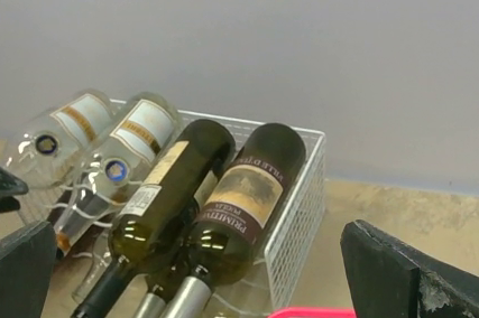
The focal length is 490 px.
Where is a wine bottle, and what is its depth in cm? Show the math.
Pixel: (231, 222)
Opposite edges: (194, 224), (255, 254)
Apparent size = sqrt((255 - 194)^2 + (254 - 224)^2) = 68 px
True size ≈ 6.7 cm
Depth = focal length * true size / apparent size = 490 * 6.7 / 68 = 48.3 cm
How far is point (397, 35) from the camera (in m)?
0.573
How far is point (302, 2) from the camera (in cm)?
58.6
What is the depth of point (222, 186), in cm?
51.2
